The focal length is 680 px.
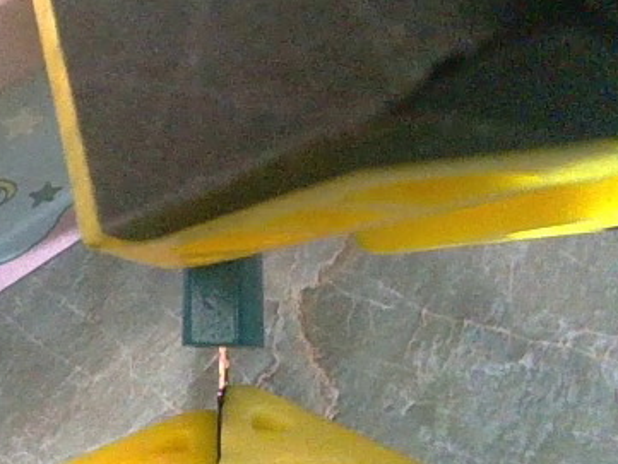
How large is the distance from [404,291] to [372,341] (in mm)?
13

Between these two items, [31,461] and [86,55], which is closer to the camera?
[86,55]

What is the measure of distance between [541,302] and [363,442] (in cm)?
8.3

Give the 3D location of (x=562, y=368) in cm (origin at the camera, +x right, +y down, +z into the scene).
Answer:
(4.9, 2.6, 14.2)

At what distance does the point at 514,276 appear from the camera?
149 millimetres

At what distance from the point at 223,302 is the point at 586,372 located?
0.084 meters

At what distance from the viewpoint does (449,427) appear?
135 millimetres

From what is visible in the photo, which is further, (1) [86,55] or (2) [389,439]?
(2) [389,439]

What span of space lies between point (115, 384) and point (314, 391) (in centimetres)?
3.9

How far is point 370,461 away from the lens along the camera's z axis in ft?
0.233

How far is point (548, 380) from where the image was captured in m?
0.140

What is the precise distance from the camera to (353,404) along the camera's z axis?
0.135 metres

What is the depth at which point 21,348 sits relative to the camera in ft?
0.439

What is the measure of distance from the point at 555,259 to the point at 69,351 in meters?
0.104

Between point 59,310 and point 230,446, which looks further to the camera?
point 59,310

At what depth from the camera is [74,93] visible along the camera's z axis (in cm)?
5.7

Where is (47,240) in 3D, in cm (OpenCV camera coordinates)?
(-5.3, 0.2, 13.1)

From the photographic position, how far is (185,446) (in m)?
0.079

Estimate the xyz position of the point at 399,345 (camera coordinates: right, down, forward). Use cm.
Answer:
(1.8, 2.2, 14.1)

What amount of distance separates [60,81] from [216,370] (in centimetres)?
8.7

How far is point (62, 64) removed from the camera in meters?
0.059
